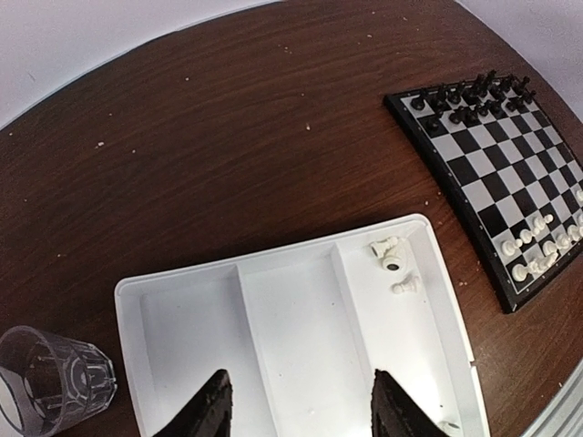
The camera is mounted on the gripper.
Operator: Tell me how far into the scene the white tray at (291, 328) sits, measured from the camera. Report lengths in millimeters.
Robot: Somewhere near 248 millimeters.
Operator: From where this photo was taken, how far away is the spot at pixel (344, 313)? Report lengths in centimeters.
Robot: It's about 25.4 centimeters away.
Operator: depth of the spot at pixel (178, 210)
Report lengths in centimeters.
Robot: It's roughly 28.5 centimeters from the lens.
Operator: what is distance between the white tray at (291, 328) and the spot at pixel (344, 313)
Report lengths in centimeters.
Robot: Close to 4.7 centimeters.
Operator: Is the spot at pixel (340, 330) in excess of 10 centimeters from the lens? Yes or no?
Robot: yes
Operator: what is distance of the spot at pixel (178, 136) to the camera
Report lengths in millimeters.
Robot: Close to 319 millimeters.
